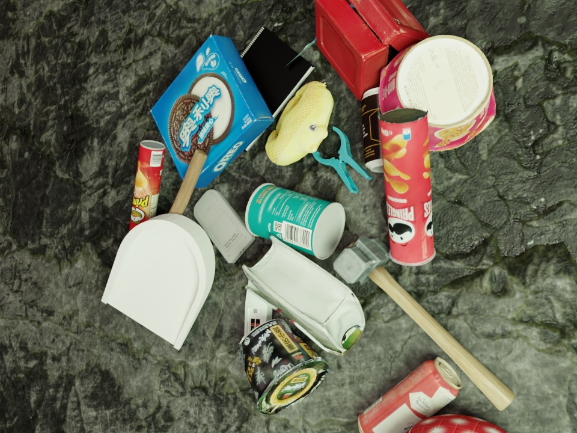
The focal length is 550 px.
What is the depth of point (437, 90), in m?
0.791
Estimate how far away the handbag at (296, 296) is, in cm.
92.0
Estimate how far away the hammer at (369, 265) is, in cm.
83.8
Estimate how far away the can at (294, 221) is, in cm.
96.4
